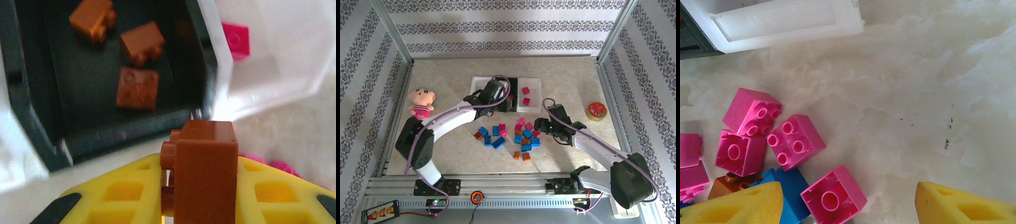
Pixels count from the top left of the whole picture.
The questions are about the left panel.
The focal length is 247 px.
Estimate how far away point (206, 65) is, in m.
0.164
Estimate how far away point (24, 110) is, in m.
0.128
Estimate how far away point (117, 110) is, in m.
0.211
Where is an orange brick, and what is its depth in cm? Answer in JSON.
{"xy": [206, 158], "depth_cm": 7.3}
